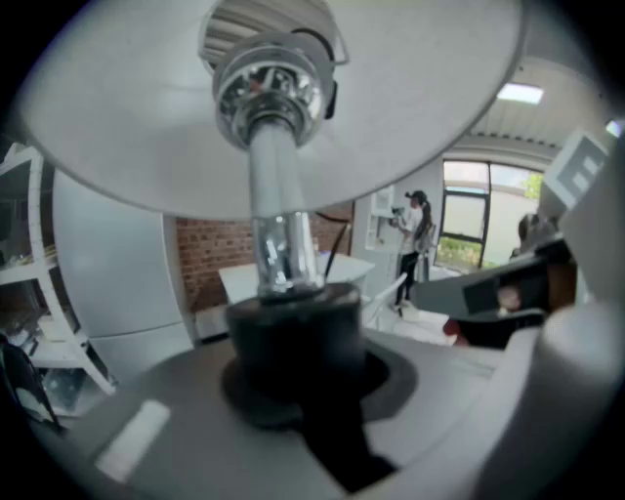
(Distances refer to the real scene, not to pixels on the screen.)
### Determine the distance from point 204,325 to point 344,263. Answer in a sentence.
Between point 204,325 and point 344,263, the distance is 1.35 m.

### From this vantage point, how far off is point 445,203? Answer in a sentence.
Measured from the camera, point 445,203 is 2.28 m away.

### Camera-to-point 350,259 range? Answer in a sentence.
The picture puts point 350,259 at a depth of 1.45 m.

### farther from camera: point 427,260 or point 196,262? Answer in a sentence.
Comparing point 196,262 and point 427,260, the more distant object is point 427,260.

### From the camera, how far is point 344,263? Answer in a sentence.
Point 344,263 has a depth from the camera of 1.32 m.

